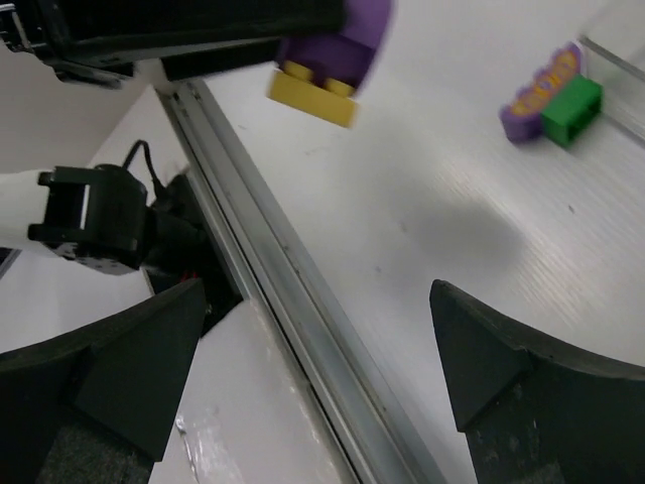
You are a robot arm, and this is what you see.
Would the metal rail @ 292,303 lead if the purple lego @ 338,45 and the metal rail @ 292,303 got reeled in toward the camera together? No
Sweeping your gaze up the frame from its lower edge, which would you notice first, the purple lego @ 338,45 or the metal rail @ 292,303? The metal rail
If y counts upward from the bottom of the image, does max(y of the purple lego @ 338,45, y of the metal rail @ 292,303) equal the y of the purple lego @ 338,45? Yes
